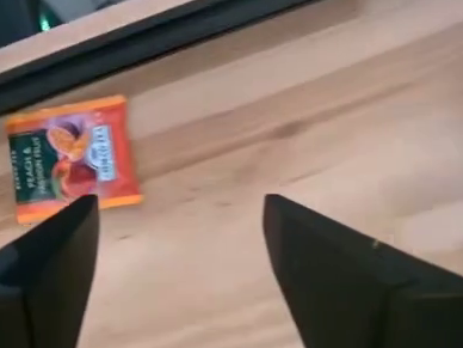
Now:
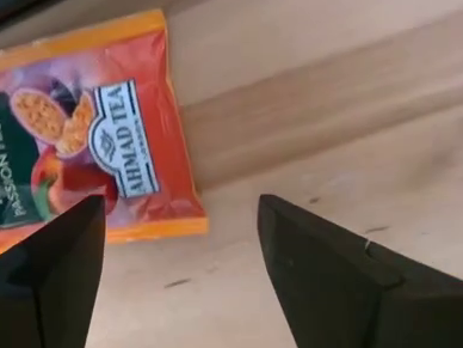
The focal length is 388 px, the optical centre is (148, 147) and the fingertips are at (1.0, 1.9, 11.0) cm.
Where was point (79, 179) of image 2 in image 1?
[78, 173]
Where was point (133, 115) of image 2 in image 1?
[107, 141]
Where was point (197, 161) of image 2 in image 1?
[138, 166]
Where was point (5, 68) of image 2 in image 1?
[47, 117]
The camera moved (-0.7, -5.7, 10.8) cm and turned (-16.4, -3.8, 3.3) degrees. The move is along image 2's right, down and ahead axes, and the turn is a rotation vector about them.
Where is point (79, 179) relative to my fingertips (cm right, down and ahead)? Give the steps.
Match in image 1: (78, 173)
Lens distortion: small
With the camera's turn undone = (78, 173) rotated by (16.4, 3.8, -3.3) degrees = (102, 64)
Parallax in y = 64 − 179 = -115 px
Pixels from centre = 64 − 147 = -83 px
Depth = (focal length × move down − pixels from centre × move ahead) / parallax = (388 × (-5.7) − (-83) × 10.8) / (-115) = (-2211.6 − (-896.4)) / (-115) = -1315.2 / (-115) = 11.4 cm
Right of the camera = (x − centre x) × depth / focal length = (79 − 148) × 11.4 / 388 = -2.0 cm
Down from the camera = (y − centre y) × depth / focal length = (179 − 147) × 11.4 / 388 = 0.9 cm
Offset = (right, down, depth) − fingertips = (-2.0, 0.9, 11.4) − (1.0, 1.9, 11.0) = (-3.0, -1.0, 0.4) cm
Would the fingertips close on that exact spot? maybe
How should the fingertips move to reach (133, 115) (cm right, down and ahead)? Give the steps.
Match in image 1: (107, 141)
Lens distortion: small
With the camera's turn undone = (107, 141) rotated by (16.4, 3.8, -3.3) degrees = (128, 28)
Parallax in y = 28 − 115 = -87 px
Pixels from centre = 28 − 147 = -119 px
Depth = (focal length × move down − pixels from centre × move ahead) / parallax = (388 × (-5.7) − (-119) × 10.8) / (-87) = (-2211.6 − (-1285.2)) / (-87) = -926.4 / (-87) = 10.6 cm
Right of the camera = (x − centre x) × depth / focal length = (133 − 148) × 10.6 / 388 = -0.4 cm
Down from the camera = (y − centre y) × depth / focal length = (115 − 147) × 10.6 / 388 = -0.9 cm
Offset = (right, down, depth) − fingertips = (-0.4, -0.9, 10.6) − (1.0, 1.9, 11.0) = (-1.4, -2.8, -0.4) cm
Would the fingertips close on that exact spot? no
